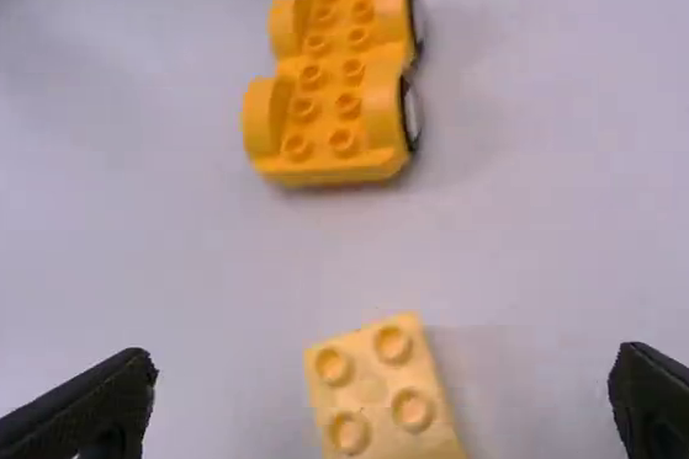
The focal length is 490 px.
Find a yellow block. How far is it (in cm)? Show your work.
Location: (376, 393)
Endpoints: (322, 440), (445, 397)
Size in the image = √((445 - 322)² + (440 - 397)²) = 130 px
True size ≈ 3.2 cm
Distance = focal length · true size / size in the image = 490 · 3.2 / 130 = 12.1 cm
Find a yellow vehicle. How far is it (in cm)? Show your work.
Location: (335, 119)
Endpoints: (255, 79), (411, 79)
Size in the image = 411 - 255 = 156 px
True size ≈ 5.7 cm
Distance = focal length · true size / size in the image = 490 · 5.7 / 156 = 17.9 cm
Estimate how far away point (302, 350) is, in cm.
15.4
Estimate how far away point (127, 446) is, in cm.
8.5
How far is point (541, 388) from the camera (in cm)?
13.2
